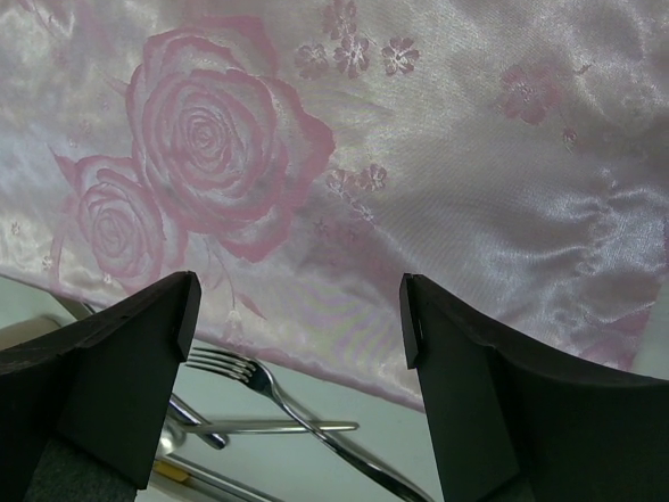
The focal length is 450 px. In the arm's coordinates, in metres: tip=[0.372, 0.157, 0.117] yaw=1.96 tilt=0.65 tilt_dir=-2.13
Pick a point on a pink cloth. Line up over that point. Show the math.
Pink cloth: pixel (296, 129)
Spot straight below the gripper: (378, 206)
Error right in the picture ~ -0.044 m
Error up in the picture ~ 0.037 m
Picture right, in the arm's axes = (cos(yaw), sin(yaw)) = (cos(1.96), sin(1.96)) = (-0.379, 0.925)
Picture up, in the arm's axes = (-sin(yaw), cos(yaw)) = (-0.925, -0.379)
Move = error right * picture right + error up * picture up = -0.044 * (-0.379, 0.925) + 0.037 * (-0.925, -0.379) = (-0.018, -0.055) m
Goal = tip + move = (0.372, 0.157) + (-0.018, -0.055) = (0.354, 0.102) m
Distance to move = sqrt((-0.018)**2 + (-0.055)**2) = 0.058 m
Lined up already (within 0.02 m)? 0.058 >= 0.02, so no
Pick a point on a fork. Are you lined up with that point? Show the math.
Fork: pixel (250, 371)
Spot straight below the gripper: (378, 206)
Error right in the picture ~ -0.090 m
Error up in the picture ~ -0.137 m
Picture right, in the arm's axes = (cos(yaw), sin(yaw)) = (cos(1.96), sin(1.96)) = (-0.379, 0.925)
Picture up, in the arm's axes = (-sin(yaw), cos(yaw)) = (-0.925, -0.379)
Move = error right * picture right + error up * picture up = -0.090 * (-0.379, 0.925) + (-0.137) * (-0.925, -0.379) = (0.161, -0.031) m
Goal = tip + move = (0.372, 0.157) + (0.161, -0.031) = (0.533, 0.126) m
Distance to move = sqrt(0.161**2 + (-0.031)**2) = 0.164 m
Lined up (within 0.02 m)? 0.164 >= 0.02, so no
